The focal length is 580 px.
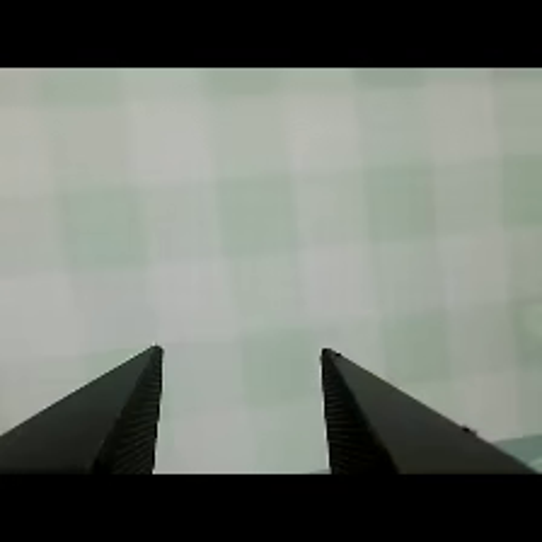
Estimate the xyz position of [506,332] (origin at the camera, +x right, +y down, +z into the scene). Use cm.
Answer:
(14.3, 2.9, 32.7)

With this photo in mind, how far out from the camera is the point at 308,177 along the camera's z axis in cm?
30.1

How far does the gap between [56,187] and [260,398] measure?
0.147m

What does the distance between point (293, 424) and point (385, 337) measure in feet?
0.223

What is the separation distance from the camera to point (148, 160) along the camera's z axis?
28.6cm

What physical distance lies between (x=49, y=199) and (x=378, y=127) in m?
0.171

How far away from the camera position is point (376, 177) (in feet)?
1.010

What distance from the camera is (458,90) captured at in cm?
31.3

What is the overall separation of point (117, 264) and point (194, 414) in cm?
8.6

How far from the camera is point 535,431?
33.3cm

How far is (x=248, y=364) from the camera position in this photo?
0.991 ft

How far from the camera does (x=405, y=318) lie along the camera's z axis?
316mm

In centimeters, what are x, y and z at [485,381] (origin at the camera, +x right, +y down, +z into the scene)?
(13.0, 5.7, 32.6)

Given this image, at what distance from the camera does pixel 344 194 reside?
30.5cm

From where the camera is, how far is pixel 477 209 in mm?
319

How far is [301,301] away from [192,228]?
0.223 feet

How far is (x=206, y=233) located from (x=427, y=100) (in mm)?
138

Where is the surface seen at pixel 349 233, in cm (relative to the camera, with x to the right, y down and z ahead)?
(5.1, -2.5, 30.7)
